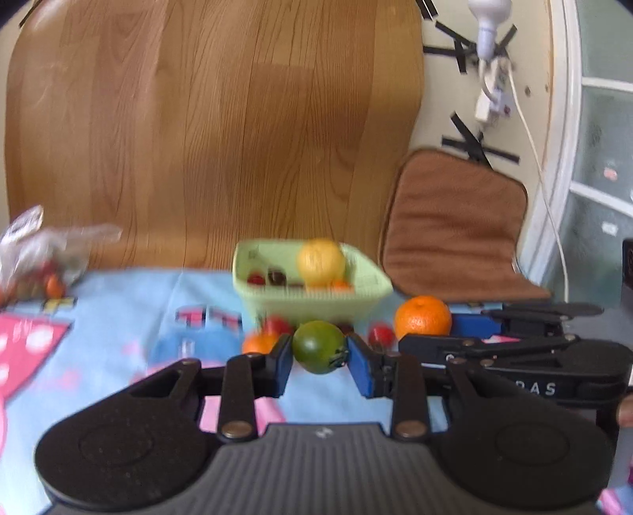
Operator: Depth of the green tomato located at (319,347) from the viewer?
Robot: Measured from the camera, the green tomato located at (319,347) is 0.138 metres away.
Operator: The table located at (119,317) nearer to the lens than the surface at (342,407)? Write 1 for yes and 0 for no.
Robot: 0
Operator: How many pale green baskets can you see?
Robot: There is one pale green basket.
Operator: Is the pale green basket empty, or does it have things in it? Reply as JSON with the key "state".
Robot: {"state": "has things in it"}
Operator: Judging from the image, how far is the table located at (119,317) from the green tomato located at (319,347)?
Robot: The vector from the table located at (119,317) to the green tomato located at (319,347) has a length of 0.266 metres.
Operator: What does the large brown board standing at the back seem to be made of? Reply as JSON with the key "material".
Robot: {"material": "wood"}
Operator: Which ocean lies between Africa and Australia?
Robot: The Indian Ocean
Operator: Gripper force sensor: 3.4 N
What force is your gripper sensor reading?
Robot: 3.4 N
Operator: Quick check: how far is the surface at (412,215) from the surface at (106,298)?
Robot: The straight-line distance between the surface at (412,215) and the surface at (106,298) is 0.496 metres.
